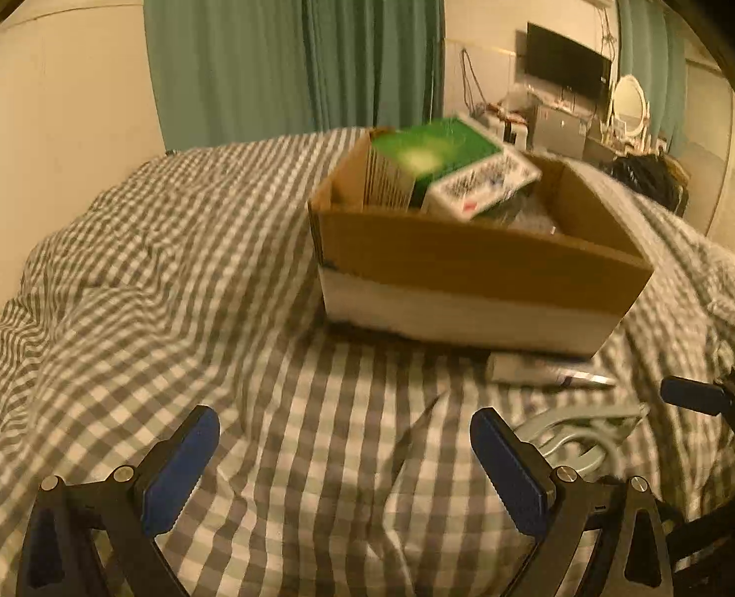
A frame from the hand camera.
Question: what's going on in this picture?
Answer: a gripper is over a checked bedspread with an open cardboard box holding a few smaller packages, and there are curtains and a tv in the background.

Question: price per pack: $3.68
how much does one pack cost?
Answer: $3.68

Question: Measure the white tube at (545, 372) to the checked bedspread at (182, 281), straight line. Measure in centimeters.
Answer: 31.8cm

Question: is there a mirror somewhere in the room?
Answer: yes, there's a round white-framed mirror in the background on the right.

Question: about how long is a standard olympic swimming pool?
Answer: an olympic swimming pool is 50 metres long.

